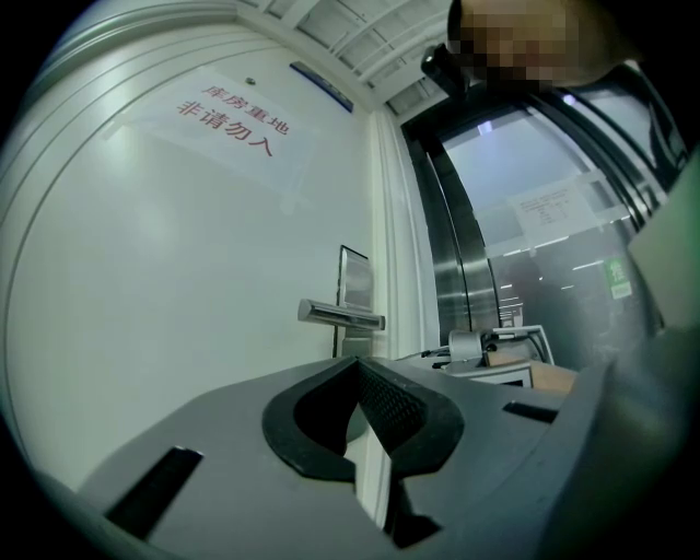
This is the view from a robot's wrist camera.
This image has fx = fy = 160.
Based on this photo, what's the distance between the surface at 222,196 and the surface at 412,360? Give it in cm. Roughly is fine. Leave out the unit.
30
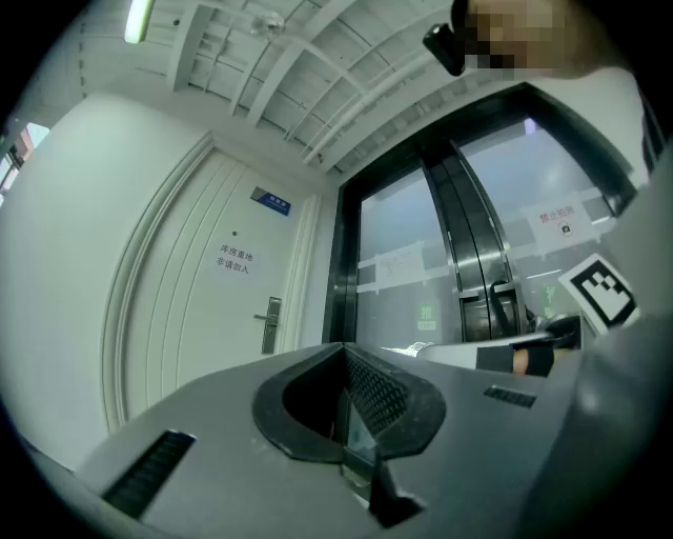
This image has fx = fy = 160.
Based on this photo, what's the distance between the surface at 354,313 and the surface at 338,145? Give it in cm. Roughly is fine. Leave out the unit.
154
